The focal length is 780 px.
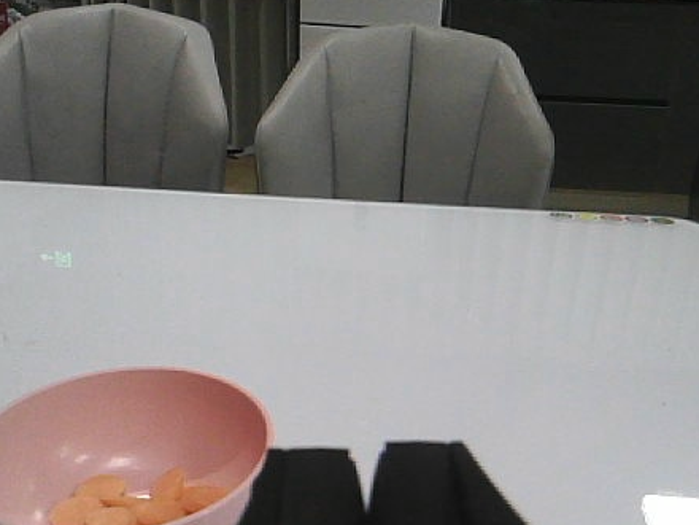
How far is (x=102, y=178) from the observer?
4.546 feet

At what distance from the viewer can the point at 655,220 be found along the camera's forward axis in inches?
34.55

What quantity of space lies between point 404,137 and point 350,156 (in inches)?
3.83

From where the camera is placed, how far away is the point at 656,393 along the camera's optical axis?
0.524m

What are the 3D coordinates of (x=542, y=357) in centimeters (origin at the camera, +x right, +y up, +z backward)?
(14.0, -6.9, -56.7)

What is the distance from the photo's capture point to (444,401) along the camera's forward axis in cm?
50.5

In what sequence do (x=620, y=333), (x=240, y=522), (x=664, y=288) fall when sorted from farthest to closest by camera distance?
1. (x=664, y=288)
2. (x=620, y=333)
3. (x=240, y=522)

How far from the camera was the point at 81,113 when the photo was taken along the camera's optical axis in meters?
1.360

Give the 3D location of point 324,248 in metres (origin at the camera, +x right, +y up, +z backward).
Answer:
(-0.024, 0.013, -0.760)

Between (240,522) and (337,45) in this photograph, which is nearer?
(240,522)

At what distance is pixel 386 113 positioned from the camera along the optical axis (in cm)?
130.5

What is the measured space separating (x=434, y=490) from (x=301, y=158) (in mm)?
1161

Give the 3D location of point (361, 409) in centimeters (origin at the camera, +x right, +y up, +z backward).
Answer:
(0.8, -9.3, -49.3)

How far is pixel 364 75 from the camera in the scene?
129.6 cm

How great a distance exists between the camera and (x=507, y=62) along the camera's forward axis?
1254 millimetres

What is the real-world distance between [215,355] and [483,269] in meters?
0.285

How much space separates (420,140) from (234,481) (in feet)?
3.203

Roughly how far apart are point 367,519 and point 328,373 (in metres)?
0.427

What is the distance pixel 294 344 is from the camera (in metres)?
0.571

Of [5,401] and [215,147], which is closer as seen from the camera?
[5,401]

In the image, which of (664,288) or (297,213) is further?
(297,213)

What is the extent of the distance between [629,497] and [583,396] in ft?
0.340

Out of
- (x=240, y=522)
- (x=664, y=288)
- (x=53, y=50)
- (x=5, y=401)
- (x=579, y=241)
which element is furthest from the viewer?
(x=53, y=50)
